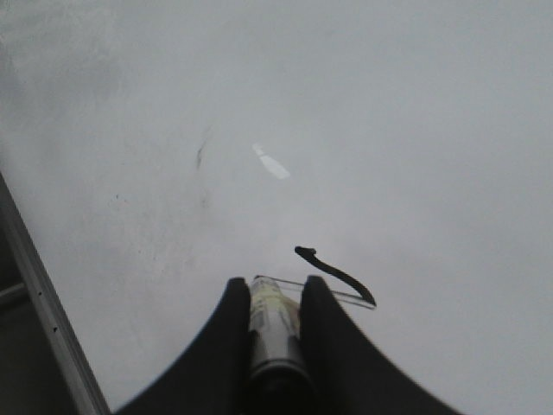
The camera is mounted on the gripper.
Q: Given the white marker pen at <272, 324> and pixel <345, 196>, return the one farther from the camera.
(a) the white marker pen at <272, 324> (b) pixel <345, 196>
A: b
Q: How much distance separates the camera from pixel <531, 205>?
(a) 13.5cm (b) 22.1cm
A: b
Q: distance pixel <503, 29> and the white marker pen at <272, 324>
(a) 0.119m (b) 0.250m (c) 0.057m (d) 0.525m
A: b
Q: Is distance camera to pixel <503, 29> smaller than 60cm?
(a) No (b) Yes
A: b
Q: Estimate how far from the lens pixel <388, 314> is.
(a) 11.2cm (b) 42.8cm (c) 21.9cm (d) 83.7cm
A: c
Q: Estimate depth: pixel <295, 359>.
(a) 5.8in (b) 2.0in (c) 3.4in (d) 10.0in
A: c
